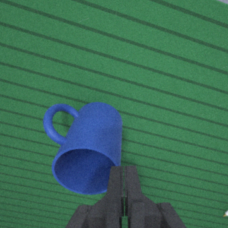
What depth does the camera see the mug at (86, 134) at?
20.1 cm

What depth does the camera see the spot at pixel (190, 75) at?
24.4 cm

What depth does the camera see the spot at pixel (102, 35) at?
22.8 cm

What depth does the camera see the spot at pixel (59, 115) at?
29.1 cm

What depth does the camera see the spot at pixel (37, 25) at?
22.8 cm

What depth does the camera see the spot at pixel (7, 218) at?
45.0 cm

